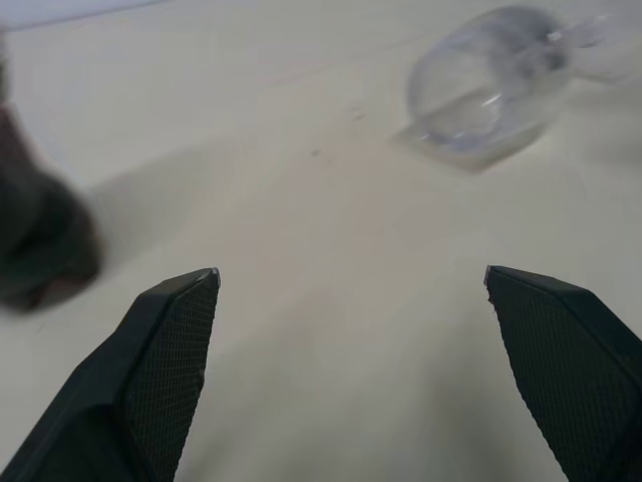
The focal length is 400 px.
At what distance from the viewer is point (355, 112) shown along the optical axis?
25.7 cm

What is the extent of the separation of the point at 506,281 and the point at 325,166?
144 mm

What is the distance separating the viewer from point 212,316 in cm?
9.5

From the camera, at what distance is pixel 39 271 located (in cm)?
15.6

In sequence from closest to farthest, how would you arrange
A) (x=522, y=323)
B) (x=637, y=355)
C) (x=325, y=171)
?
(x=637, y=355) < (x=522, y=323) < (x=325, y=171)

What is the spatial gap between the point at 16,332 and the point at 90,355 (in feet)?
0.391

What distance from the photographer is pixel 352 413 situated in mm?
112

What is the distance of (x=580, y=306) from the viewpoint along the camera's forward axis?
0.231 feet

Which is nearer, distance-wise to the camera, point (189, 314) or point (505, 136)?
point (189, 314)

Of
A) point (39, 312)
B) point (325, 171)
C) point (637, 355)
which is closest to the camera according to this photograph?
point (637, 355)

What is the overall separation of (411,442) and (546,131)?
0.203 m

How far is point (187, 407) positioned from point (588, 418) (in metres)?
0.072

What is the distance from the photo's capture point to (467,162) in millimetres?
215

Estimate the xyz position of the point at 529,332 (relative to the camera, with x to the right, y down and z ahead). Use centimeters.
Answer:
(4.4, 1.8, 8.3)

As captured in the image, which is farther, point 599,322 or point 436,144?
point 436,144

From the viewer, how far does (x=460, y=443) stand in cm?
10.1

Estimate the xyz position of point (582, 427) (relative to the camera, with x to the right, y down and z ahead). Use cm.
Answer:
(4.5, 3.1, 6.7)

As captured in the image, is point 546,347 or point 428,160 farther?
point 428,160

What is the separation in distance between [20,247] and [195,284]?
0.106m

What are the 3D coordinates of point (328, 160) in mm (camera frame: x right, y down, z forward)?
(5, -48, 224)

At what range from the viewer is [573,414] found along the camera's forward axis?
6.9cm

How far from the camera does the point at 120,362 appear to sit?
2.41 inches
